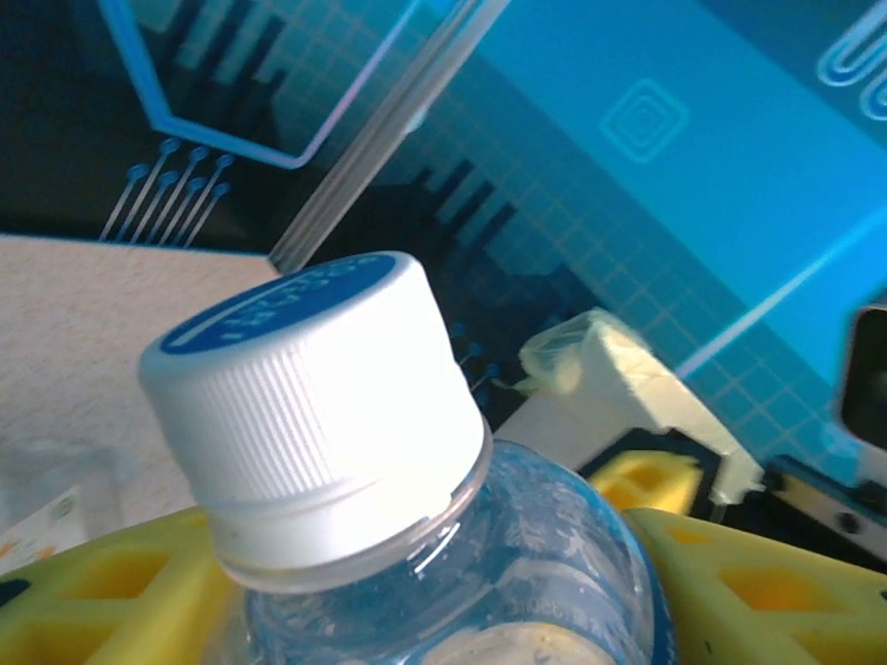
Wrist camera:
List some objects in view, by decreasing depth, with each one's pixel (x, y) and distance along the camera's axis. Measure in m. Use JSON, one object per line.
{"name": "clear plastic bag", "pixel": [557, 359], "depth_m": 0.460}
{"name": "clear plastic bag", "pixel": [56, 496], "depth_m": 0.285}

